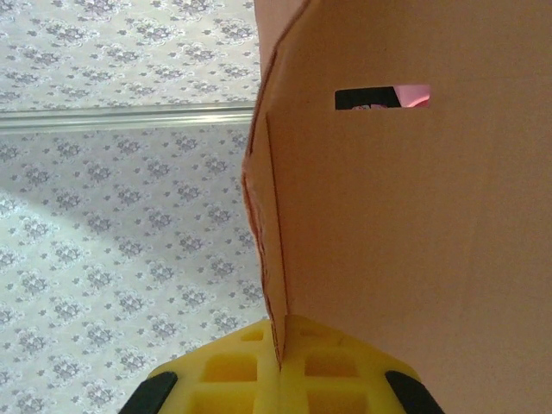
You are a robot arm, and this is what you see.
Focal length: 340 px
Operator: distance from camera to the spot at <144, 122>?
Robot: Somewhere near 76.7 centimetres.
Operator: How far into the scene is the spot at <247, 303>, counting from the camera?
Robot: Roughly 72.9 centimetres from the viewpoint.
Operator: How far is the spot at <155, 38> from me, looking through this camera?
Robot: It's 54.1 centimetres away.
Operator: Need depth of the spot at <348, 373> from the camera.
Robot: Looks like 6.9 centimetres.
